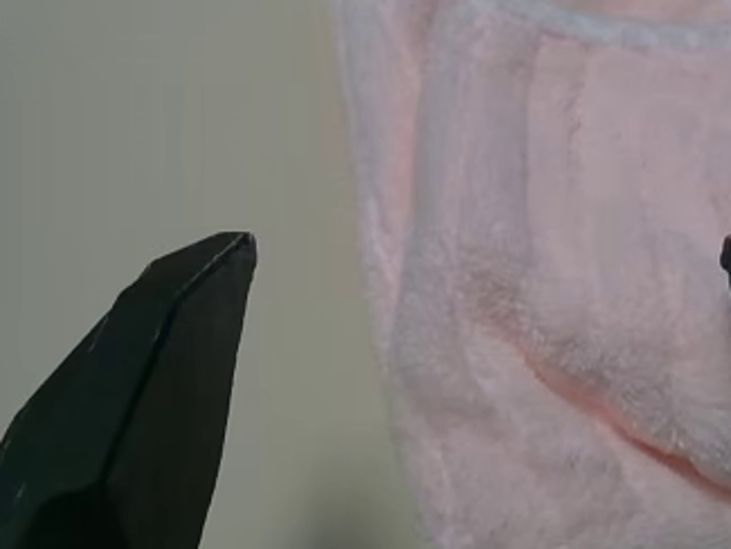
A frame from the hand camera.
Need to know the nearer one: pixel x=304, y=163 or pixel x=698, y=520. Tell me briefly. It's pixel x=698, y=520.
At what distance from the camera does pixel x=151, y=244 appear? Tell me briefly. 7.5 inches from the camera.
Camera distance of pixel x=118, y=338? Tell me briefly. Estimated at 3.6 inches.
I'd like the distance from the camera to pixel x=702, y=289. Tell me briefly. 5.7 inches from the camera.
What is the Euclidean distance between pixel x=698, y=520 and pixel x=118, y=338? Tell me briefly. Somewhere around 4.0 inches.
